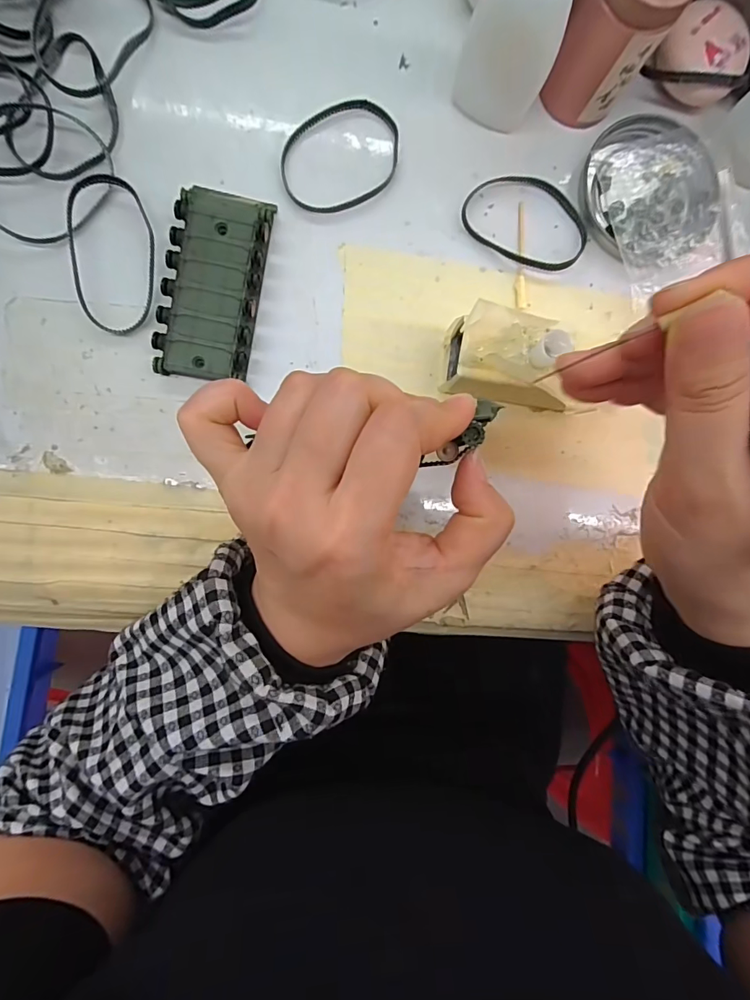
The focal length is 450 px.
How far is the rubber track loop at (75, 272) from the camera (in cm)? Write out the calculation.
Opposite edges: (102, 173), (122, 337)
Actual span ≈ 8.1 cm
Span in pixels = √((122 - 102)² + (337 - 173)²) = 165 px
Depth = focal length · actual span / span in pixels = 450 · 8.1 / 165 = 22.1 cm
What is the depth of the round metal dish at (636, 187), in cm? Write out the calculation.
Opposite edges: (638, 114), (638, 268)
Actual span ≈ 8.6 cm
Span in pixels = 268 - 114 = 154 px
Depth = focal length · actual span / span in pixels = 450 · 8.6 / 154 = 25.1 cm
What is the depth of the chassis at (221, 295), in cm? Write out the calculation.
Opposite edges: (229, 193), (195, 379)
Actual span ≈ 9.3 cm
Span in pixels = √((229 - 195)² + (379 - 193)²) = 189 px
Depth = focal length · actual span / span in pixels = 450 · 9.3 / 189 = 22.1 cm
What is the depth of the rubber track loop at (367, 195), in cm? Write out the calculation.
Opposite edges: (280, 157), (398, 157)
Actual span ≈ 6.2 cm
Span in pixels = 398 - 280 = 118 px
Depth = focal length · actual span / span in pixels = 450 · 6.2 / 118 = 23.6 cm
